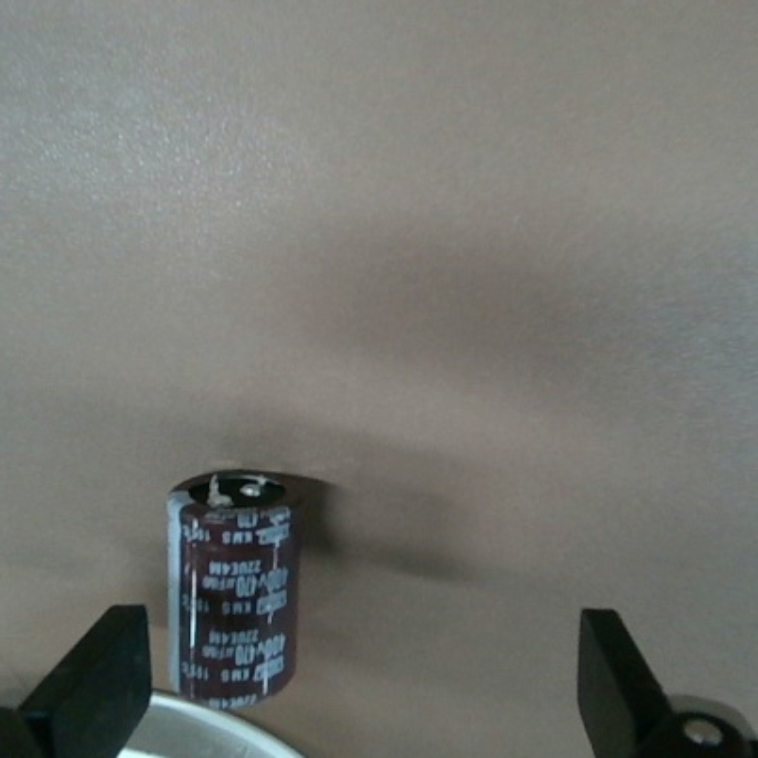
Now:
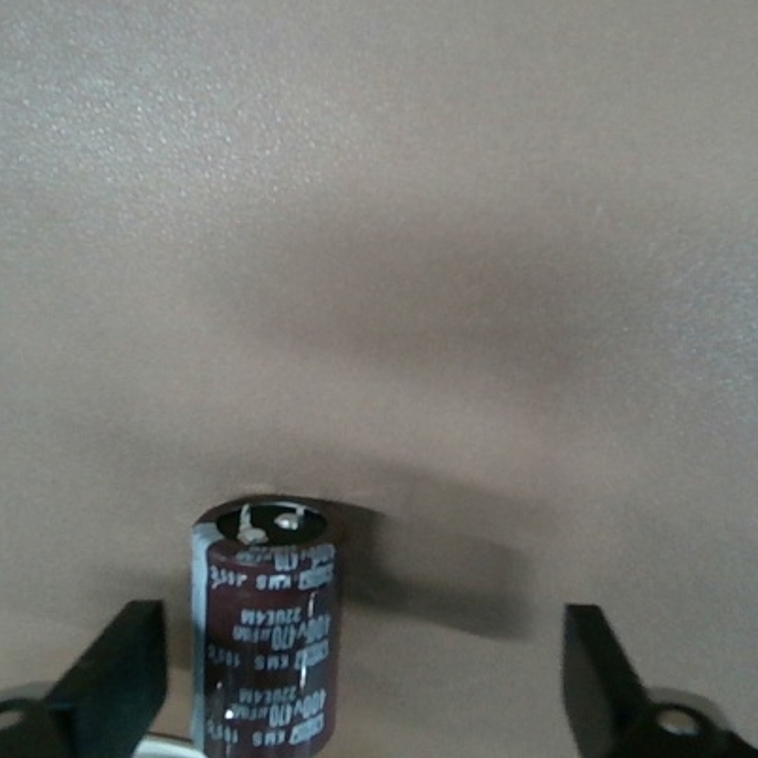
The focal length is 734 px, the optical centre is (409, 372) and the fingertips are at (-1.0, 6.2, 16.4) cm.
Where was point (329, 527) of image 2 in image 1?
[287, 493]
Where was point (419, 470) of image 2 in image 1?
[368, 445]
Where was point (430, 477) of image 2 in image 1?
[378, 451]
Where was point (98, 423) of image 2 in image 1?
[87, 408]
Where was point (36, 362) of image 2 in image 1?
[32, 356]
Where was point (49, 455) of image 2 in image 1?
[44, 437]
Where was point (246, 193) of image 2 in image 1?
[212, 207]
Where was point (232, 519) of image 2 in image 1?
[203, 488]
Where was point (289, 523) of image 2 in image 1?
[252, 491]
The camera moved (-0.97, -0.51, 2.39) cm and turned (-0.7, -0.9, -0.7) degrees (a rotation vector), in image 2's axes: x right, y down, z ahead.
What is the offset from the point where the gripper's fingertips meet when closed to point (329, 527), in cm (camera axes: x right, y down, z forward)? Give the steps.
Match in image 1: (287, 493)
Lens distortion: small
Corrected for the turn = (287, 493) rotated by (0.7, 0.9, 0.7) degrees = (298, 482)
Shift in y = 482 − 527 = -45 px
Pixels from centre = 482 − 372 = 110 px
Depth = (focal length × move down − pixels from centre × move ahead) ÷ shift = (734 × (-0.51) − 110 × 2.39) ÷ (-45) = (-374.34 − 262.9) ÷ (-45) = -637.24 ÷ (-45) = 14.2 cm
Right of the camera = (x − centre x) × depth ÷ focal length = (329 − 409) × 14.2 ÷ 734 = -1.5 cm
Down from the camera = (y − centre y) × depth ÷ focal length = (527 − 372) × 14.2 ÷ 734 = 3.0 cm
Offset = (right, down, depth) − fingertips = (-1.5, 3.0, 14.2) − (-1.0, 6.2, 16.4) = (-0.5, -3.2, -2.2) cm
Between the fingers? no
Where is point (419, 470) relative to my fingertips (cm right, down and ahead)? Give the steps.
Match in image 1: (368, 445)
Lens distortion: small
Corrected for the turn = (368, 445) rotated by (0.7, 0.9, 0.7) degrees = (379, 435)
Shift in x = 379 − 419 = -40 px
Pixels from centre = 379 − 409 = -30 px
Depth = (focal length × move right − pixels from centre × move ahead) ÷ shift = (734 × (-0.97) − (-30) × 2.39) ÷ (-40) = (-711.98 − (-71.7)) ÷ (-40) = -640.28 ÷ (-40) = 16.0 cm
Right of the camera = (x − centre x) × depth ÷ focal length = (419 − 409) × 16.0 ÷ 734 = 0.2 cm
Down from the camera = (y − centre y) × depth ÷ focal length = (470 − 372) × 16.0 ÷ 734 = 2.1 cm
Offset = (right, down, depth) − fingertips = (0.2, 2.1, 16.0) − (-1.0, 6.2, 16.4) = (1.2, -4.1, -0.4) cm
Between the fingers? no
